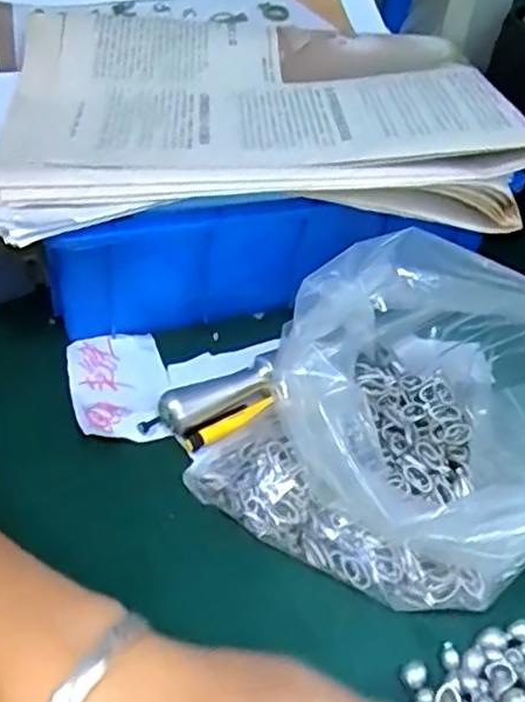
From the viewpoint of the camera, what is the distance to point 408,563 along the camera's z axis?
325 mm

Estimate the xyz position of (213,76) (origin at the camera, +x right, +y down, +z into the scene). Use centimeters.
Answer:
(-3.0, -17.0, 44.1)

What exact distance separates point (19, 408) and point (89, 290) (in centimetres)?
8.1

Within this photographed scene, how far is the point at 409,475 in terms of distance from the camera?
1.118 ft

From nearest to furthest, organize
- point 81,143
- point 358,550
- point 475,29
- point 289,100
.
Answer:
1. point 358,550
2. point 81,143
3. point 289,100
4. point 475,29

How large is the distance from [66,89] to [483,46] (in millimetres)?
279

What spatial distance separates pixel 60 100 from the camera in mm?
408

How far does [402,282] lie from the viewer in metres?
0.37

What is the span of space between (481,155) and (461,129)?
0.03m

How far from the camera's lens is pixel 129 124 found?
1.286ft

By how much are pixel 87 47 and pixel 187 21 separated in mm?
81

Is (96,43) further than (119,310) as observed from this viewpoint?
Yes

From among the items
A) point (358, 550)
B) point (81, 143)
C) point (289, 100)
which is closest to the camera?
point (358, 550)

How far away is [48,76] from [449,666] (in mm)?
376

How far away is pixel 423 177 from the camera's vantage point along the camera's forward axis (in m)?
0.36

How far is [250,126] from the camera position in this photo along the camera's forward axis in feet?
1.29

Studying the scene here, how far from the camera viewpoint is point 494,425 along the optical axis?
1.158ft

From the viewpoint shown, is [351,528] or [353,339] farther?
[353,339]

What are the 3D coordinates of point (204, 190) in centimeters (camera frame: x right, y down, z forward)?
(-2.9, -8.0, 35.8)

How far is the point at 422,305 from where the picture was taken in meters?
0.37

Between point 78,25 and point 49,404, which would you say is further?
point 78,25

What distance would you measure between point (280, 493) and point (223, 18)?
335 millimetres

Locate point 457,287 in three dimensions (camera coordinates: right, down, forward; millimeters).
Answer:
(96, -32, 360)
